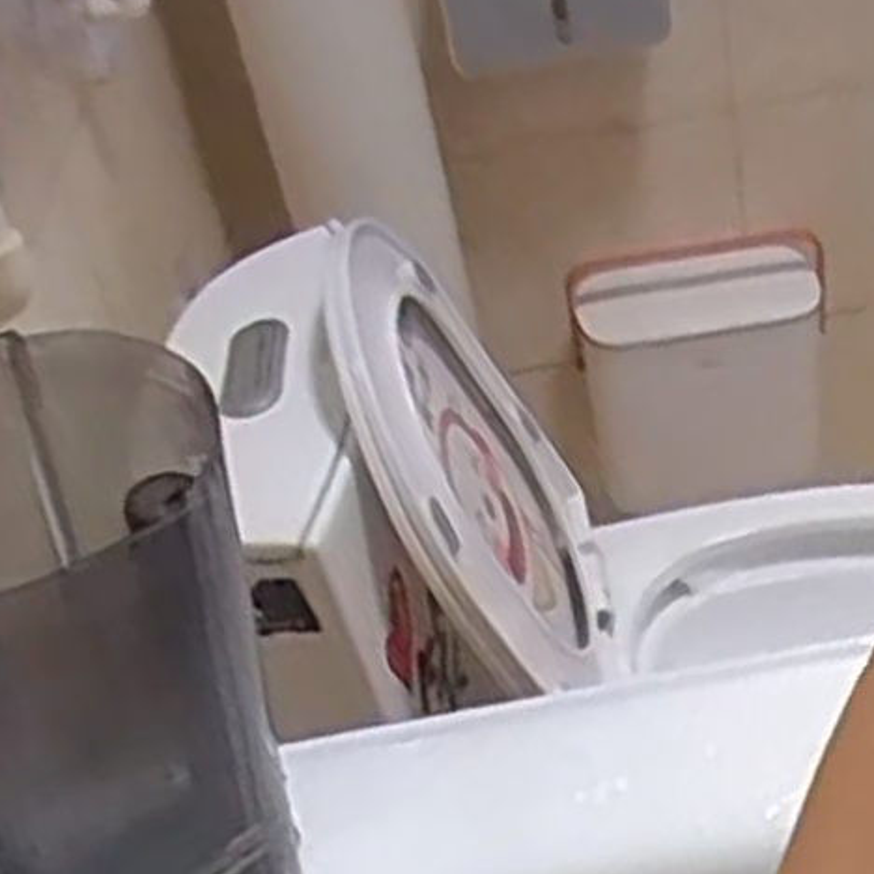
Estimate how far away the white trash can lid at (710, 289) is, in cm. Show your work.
Endpoints: (568, 310), (823, 271)
Physical span: about 28.6 cm
Span in pixels = sqrt((823 - 568)^2 + (310 - 271)^2) = 258 px
Focal length: about 1470 px
Distance from the camera = focal length * physical span / span in pixels = 1470 * 28.6 / 258 = 163.0 cm
